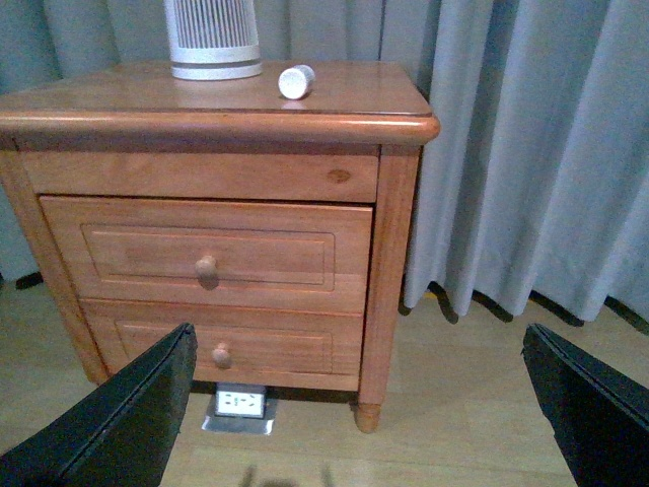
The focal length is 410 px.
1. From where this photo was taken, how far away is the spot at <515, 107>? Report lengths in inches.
About 26.5 in.
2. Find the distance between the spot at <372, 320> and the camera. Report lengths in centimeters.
About 51.4 cm.
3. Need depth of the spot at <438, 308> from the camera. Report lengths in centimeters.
About 93.4 cm.
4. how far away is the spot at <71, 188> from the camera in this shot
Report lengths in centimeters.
About 44.7 cm.
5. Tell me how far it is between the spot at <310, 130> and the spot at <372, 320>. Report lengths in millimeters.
About 254 mm.
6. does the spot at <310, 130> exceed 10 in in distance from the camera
Yes.
